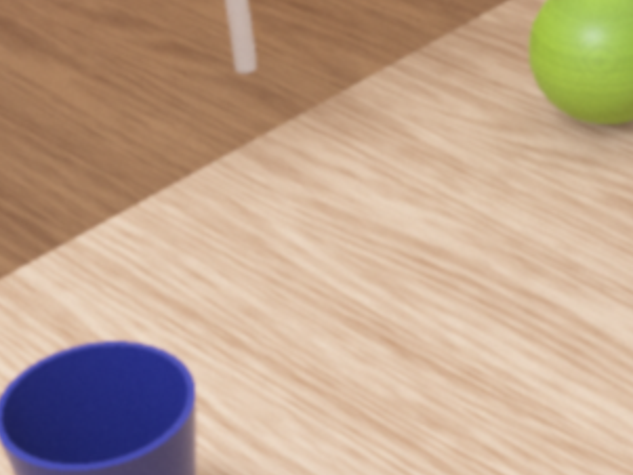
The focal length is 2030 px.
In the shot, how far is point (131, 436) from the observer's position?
819 millimetres

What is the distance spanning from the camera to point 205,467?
0.869 metres

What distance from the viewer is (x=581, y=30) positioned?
1020 millimetres

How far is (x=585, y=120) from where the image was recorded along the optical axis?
1.051 meters

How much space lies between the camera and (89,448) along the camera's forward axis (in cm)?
81.9
